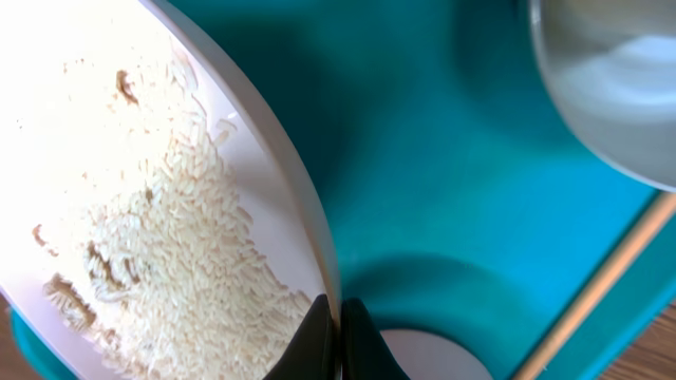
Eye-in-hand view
Could you estimate how far the surface at (443, 316) is from the camera? In cm, please. Format: JSON Answer: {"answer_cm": 17.3}
Check whether the distance from the camera to the surface at (656, 84) exceeds 6 cm. Format: JSON Answer: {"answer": true}
Does the surface at (551, 80) appear deeper in the image than the surface at (439, 169)? Format: JSON Answer: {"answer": false}
From this vantage point, how far off is the surface at (556, 120)? In cm, please. Format: JSON Answer: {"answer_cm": 13.0}
depth from camera for the surface at (551, 239)
In cm, please. Format: JSON Answer: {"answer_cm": 14.8}
The surface at (638, 183) — depth? In cm, please. Format: JSON Answer: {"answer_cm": 13.4}
I'm wondering how far the surface at (656, 84) is from the surface at (638, 183). In cm, please. Format: JSON Answer: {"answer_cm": 3.8}
